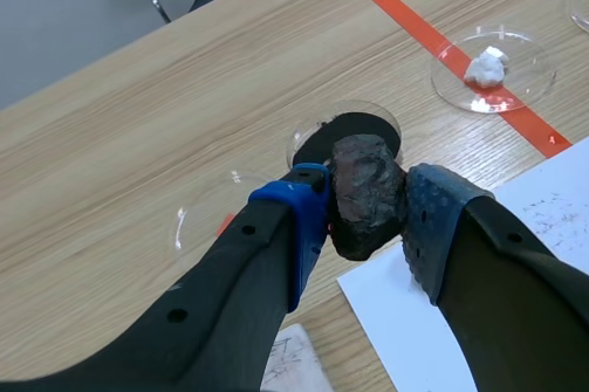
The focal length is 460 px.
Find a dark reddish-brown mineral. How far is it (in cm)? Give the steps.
Position in the image: (367, 214)
Edges: (333, 197), (404, 197)
Size in the image = 404 - 333 = 71 px
Real size: about 2.2 cm
Depth = focal length * real size / size in the image = 460 * 2.2 / 71 = 14.3 cm
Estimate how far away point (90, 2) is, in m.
0.985
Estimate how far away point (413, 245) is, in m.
0.142
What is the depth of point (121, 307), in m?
0.326
